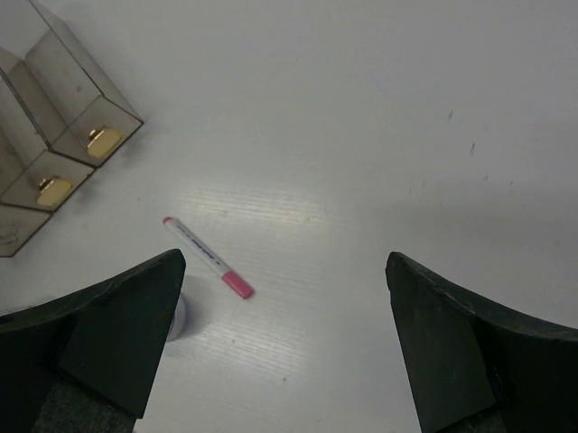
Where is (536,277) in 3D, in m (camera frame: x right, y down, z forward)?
(0.200, 0.052, 0.291)

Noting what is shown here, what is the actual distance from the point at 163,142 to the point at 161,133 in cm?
1.2

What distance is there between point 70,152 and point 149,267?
0.328 metres

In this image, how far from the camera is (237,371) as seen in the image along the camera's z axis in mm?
338

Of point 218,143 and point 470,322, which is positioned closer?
point 470,322

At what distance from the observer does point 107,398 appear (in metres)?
0.091

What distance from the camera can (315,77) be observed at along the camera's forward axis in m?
0.364

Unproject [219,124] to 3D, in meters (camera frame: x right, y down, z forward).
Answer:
(-0.083, -0.098, 0.385)

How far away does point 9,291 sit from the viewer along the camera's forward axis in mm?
422

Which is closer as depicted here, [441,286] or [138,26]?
[441,286]

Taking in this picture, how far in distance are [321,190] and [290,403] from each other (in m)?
0.200

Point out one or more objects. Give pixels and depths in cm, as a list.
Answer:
- pen (206, 257): 35.9 cm

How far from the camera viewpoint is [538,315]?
0.287 meters

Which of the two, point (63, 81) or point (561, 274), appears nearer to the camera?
point (561, 274)

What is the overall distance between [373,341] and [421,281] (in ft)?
0.750

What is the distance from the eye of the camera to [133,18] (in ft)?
1.434

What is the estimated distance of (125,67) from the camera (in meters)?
0.430

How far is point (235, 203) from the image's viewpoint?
0.367 metres
